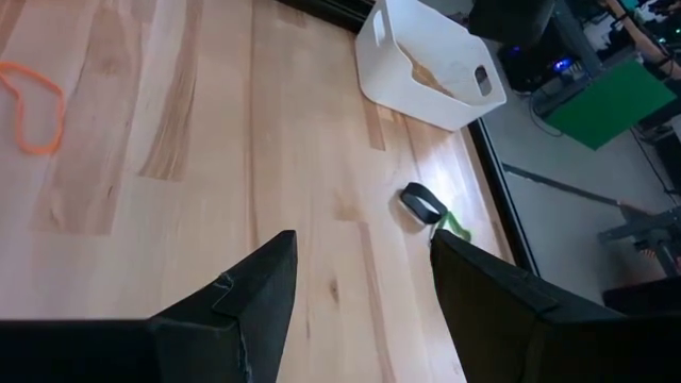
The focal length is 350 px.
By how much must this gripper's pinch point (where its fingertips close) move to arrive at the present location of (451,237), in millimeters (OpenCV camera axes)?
(22, -5, -11)

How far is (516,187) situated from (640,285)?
89.0cm

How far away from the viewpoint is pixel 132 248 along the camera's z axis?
23.5cm

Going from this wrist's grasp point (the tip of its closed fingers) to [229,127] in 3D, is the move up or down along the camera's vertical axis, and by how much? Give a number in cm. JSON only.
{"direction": "up", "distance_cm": 7.8}

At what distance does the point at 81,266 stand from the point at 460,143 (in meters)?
0.470

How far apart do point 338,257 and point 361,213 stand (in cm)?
5.9

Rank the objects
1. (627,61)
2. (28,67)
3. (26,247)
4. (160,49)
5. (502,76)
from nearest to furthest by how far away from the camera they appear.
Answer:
(26,247) → (28,67) → (160,49) → (627,61) → (502,76)

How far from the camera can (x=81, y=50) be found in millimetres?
281

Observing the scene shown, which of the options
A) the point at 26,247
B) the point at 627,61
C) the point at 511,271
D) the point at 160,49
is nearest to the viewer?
the point at 511,271

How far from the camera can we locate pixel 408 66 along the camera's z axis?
1.293ft

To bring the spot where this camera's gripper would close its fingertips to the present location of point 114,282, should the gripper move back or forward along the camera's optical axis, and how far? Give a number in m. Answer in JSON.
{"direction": "forward", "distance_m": 0.112}

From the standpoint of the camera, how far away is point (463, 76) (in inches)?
20.60

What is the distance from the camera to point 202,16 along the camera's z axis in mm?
368

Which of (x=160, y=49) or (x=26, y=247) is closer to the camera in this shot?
(x=26, y=247)

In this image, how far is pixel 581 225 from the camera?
8.111 feet

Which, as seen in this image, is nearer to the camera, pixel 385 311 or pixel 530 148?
pixel 385 311

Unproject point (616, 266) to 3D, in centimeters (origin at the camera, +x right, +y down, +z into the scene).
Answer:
(201.3, 54.5, 245.7)

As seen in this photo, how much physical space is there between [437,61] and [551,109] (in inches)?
117.62

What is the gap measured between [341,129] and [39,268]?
289 mm

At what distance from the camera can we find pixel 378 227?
35.6 centimetres

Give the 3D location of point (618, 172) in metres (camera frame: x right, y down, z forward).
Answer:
(2.764, -0.178, 3.350)

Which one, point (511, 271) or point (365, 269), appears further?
point (365, 269)

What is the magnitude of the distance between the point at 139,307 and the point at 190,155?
125 millimetres

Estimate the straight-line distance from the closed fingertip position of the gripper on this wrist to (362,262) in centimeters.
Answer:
22.3

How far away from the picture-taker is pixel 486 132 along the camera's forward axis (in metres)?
0.530

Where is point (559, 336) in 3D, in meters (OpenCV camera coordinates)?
(0.036, 0.024, 0.055)

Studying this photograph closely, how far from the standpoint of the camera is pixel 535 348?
0.060m
